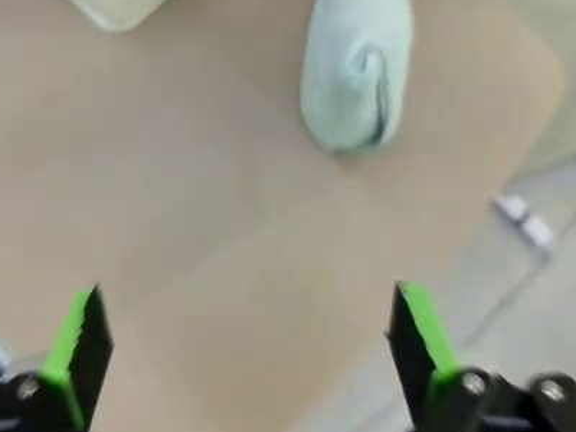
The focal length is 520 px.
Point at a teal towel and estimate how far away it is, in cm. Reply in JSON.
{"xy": [357, 5], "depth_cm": 40.8}
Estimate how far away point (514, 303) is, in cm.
131.3
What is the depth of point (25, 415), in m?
0.09
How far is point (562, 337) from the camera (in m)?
1.30
